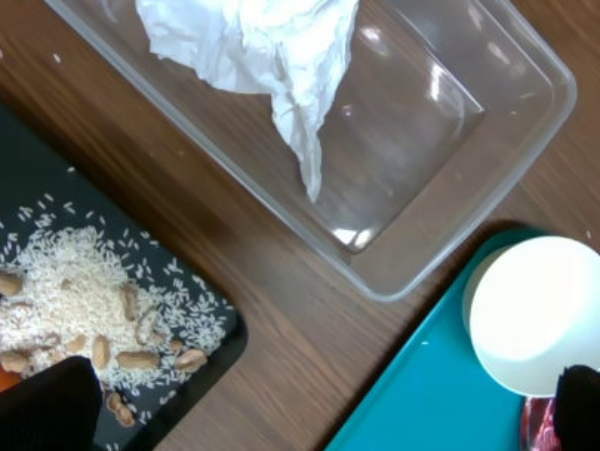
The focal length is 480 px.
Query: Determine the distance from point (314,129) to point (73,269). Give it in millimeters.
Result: 203mm
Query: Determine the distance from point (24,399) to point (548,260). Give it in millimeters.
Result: 352mm
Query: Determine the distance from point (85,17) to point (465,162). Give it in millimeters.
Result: 303mm
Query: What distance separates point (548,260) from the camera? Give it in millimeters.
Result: 346mm
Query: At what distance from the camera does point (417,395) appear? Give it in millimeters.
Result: 391mm
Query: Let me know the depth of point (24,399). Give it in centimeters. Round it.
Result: 8cm
